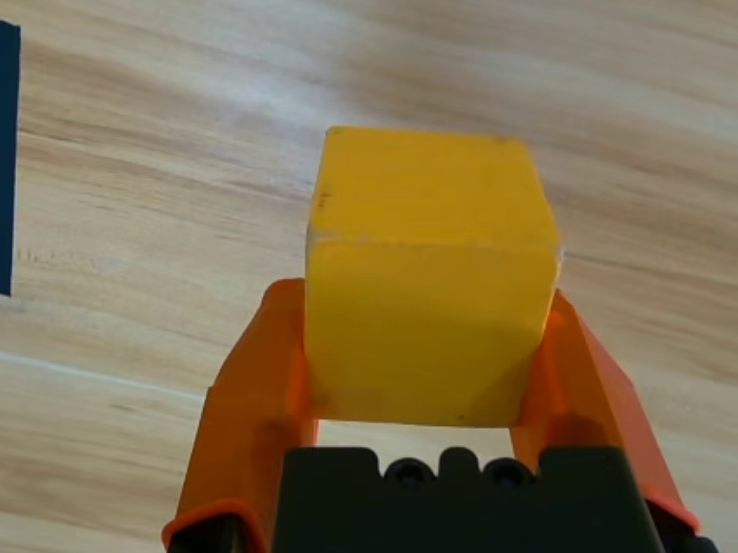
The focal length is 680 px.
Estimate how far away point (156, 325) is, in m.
0.264
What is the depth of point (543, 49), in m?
0.216
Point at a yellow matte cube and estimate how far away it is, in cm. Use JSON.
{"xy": [433, 234], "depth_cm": 11.1}
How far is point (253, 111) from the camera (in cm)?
22.5
